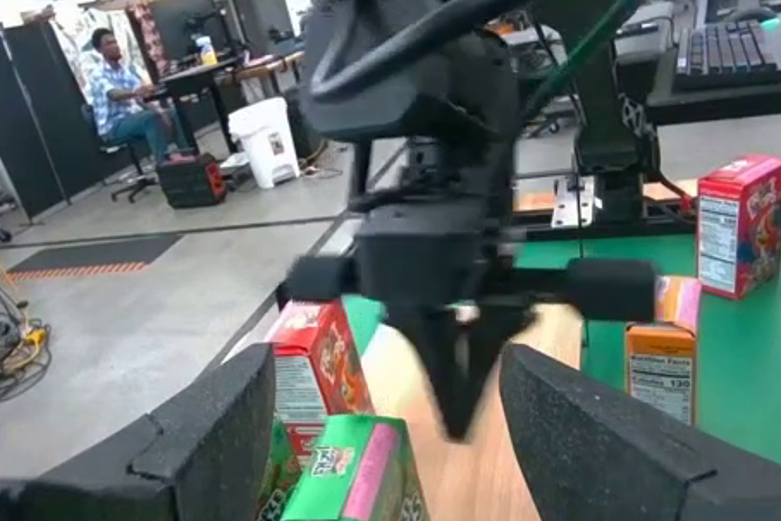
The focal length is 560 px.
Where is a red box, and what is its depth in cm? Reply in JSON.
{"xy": [744, 190], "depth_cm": 50.1}
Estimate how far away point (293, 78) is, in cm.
539.8
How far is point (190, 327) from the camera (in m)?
2.73
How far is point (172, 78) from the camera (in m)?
4.32
